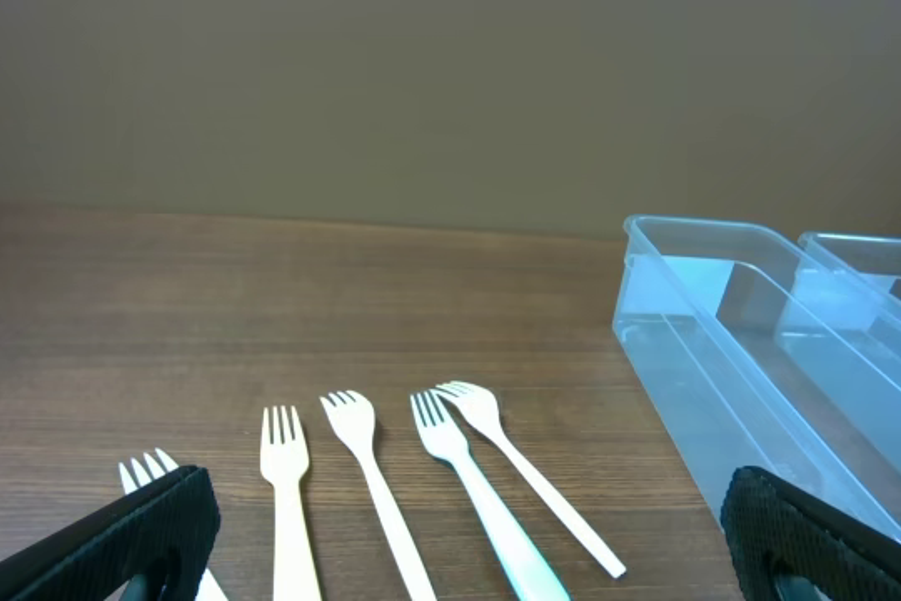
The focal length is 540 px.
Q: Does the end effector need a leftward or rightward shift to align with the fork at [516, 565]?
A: right
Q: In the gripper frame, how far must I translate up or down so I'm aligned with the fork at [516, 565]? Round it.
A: down by 6 inches
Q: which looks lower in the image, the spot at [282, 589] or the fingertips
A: the spot at [282, 589]
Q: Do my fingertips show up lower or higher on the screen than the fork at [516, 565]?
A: higher
